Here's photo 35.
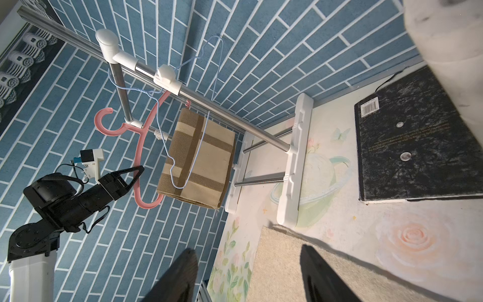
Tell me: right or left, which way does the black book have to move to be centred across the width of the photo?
Left.

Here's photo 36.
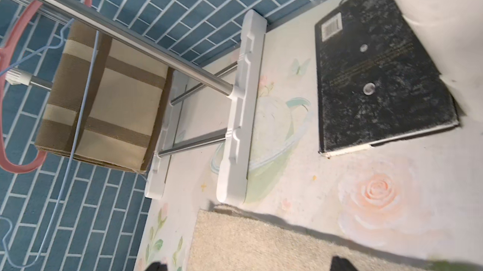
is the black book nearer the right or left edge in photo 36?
Right.

